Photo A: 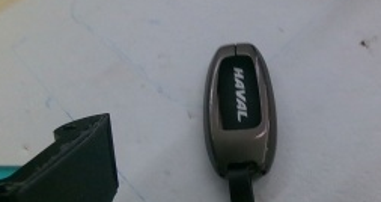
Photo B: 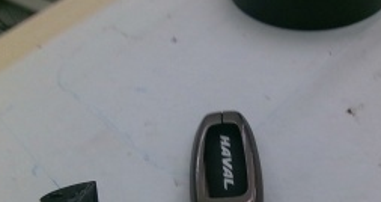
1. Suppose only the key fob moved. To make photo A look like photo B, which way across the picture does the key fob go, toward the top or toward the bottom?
toward the bottom
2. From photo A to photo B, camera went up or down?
up
